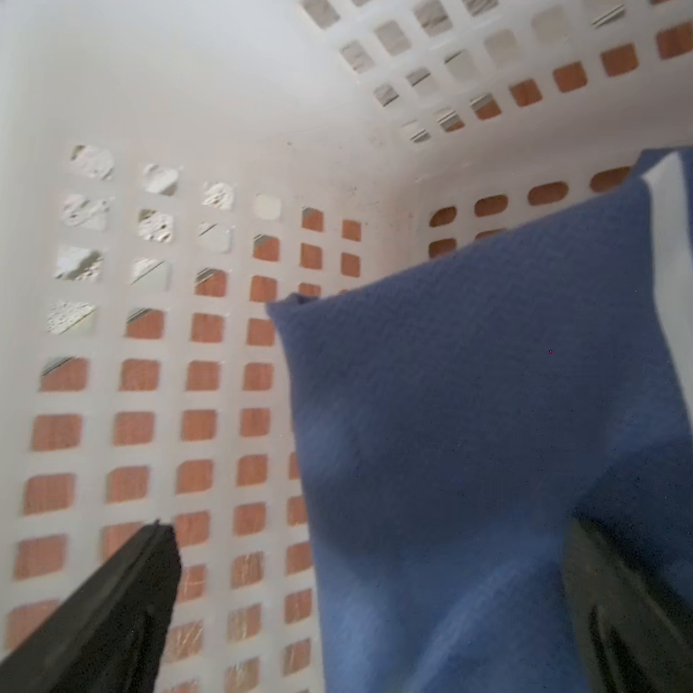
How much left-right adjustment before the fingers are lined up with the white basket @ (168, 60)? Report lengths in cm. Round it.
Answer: 5 centimeters to the left, approximately.
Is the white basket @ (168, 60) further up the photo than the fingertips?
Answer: Yes.
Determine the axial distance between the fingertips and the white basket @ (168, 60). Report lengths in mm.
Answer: Around 55 millimeters forward.
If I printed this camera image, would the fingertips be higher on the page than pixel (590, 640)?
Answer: Yes.
